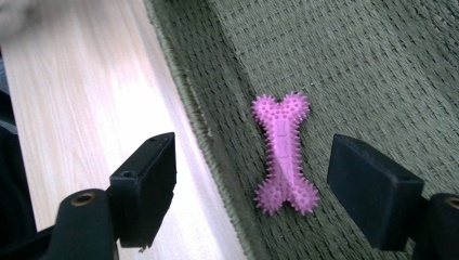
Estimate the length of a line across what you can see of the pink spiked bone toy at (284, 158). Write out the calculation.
True size ≈ 9.3 cm
Edges: (283, 101), (286, 200)
Size in pixels = √((286 − 283)² + (200 − 101)²) = 99 px
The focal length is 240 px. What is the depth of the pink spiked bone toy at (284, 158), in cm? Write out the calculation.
Depth = focal length × true size / size in pixels = 240 × 9.3 / 99 = 22.5 cm
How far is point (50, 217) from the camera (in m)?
0.279
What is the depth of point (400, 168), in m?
0.071
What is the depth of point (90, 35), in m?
0.329
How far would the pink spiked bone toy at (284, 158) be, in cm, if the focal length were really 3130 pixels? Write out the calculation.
Depth = focal length × true size / size in pixels = 3130 × 9.3 / 99 = 294.0 cm
